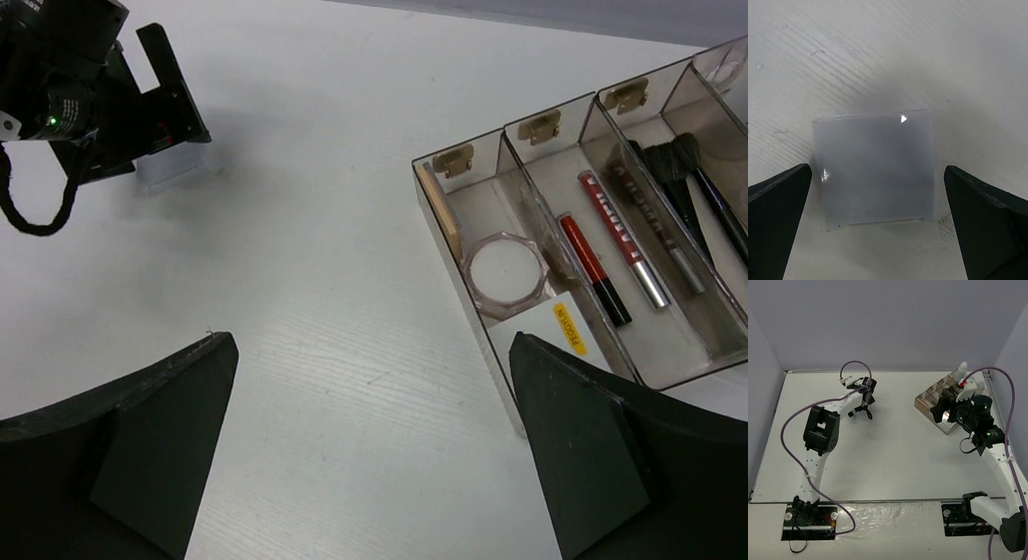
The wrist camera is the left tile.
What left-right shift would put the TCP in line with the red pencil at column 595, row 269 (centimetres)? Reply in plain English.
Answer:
The horizontal offset in the image from the tool tip to the red pencil at column 595, row 269 is 18 cm to the right.
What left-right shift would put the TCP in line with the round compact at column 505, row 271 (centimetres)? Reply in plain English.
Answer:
The horizontal offset in the image from the tool tip to the round compact at column 505, row 271 is 11 cm to the right.
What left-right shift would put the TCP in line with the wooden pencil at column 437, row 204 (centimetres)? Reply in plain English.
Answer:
The horizontal offset in the image from the tool tip to the wooden pencil at column 437, row 204 is 5 cm to the right.
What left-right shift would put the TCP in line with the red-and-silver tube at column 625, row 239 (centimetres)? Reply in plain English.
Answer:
The horizontal offset in the image from the tool tip to the red-and-silver tube at column 625, row 239 is 20 cm to the right.
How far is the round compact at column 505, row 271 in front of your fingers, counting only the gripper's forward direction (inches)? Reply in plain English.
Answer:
Along the gripper's pointing direction, the round compact at column 505, row 271 lies ahead of the fingertips by 6 in.
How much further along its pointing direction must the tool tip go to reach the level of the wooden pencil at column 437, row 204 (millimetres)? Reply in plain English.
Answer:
Along the gripper's pointing direction, the wooden pencil at column 437, row 204 lies ahead of the fingertips by 191 mm.
